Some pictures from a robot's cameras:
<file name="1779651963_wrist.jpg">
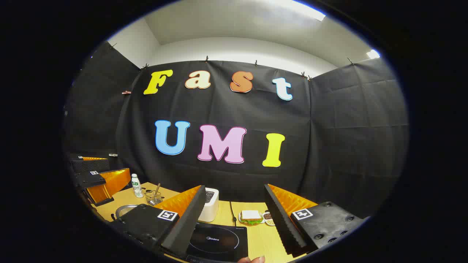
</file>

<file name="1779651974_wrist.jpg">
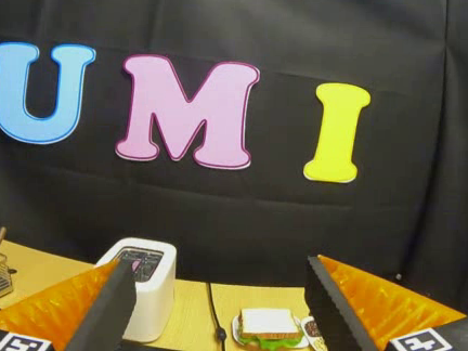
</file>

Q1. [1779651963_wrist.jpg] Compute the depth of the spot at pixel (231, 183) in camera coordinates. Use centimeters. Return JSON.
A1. {"result_cm": 88.8}

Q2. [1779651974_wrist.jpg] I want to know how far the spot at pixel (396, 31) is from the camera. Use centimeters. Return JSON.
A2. {"result_cm": 93.0}

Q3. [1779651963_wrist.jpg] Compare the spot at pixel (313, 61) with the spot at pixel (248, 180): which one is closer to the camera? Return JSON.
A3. {"result": "spot at pixel (248, 180)"}

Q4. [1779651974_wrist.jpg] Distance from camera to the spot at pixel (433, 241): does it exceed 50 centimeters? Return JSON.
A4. {"result": true}

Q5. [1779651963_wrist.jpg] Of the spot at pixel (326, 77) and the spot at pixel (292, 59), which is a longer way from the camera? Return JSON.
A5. {"result": "spot at pixel (292, 59)"}

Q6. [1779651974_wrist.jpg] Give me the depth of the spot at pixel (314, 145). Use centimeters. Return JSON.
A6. {"result_cm": 96.8}

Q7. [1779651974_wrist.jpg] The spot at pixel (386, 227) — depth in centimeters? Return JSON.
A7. {"result_cm": 105.3}

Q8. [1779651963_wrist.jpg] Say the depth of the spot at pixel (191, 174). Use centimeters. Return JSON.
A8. {"result_cm": 88.0}

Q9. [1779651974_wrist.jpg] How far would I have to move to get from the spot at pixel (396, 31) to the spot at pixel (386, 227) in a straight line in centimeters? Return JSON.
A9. {"result_cm": 70.2}

